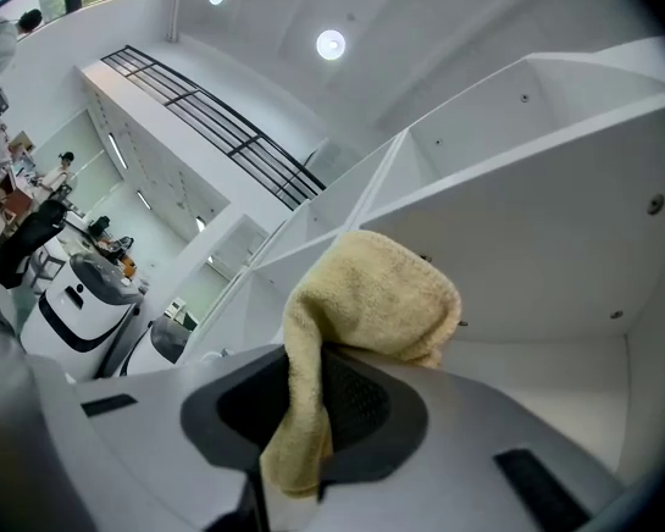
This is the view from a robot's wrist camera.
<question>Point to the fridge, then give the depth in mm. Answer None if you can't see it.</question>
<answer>None</answer>
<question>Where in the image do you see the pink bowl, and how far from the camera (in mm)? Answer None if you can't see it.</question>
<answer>None</answer>
